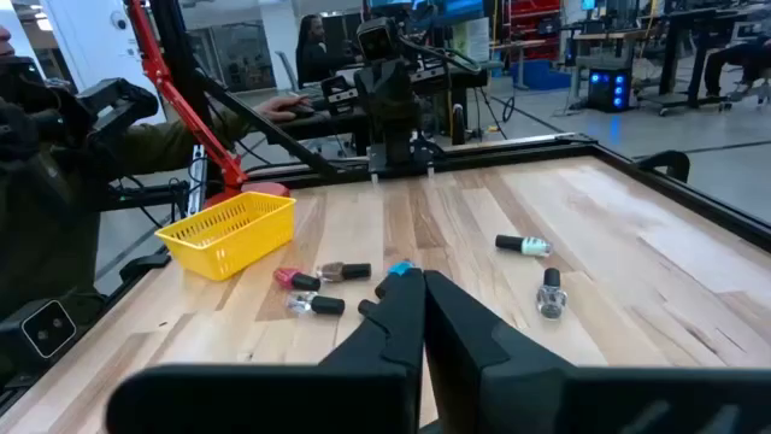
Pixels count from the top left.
### If the black cap at 354,270 shifted slightly left in the frame, would the horizontal distance between the black cap at 354,270 and the bottle at 552,297 shrink?
no

### If some code reports x(the bottle at 552,297) < x(the black cap at 354,270) for this photo, which way across the image, left or right, does its x-axis run?
left

### Would a person facing the camera need to reach to their right to get the yellow bin at 210,248?
yes

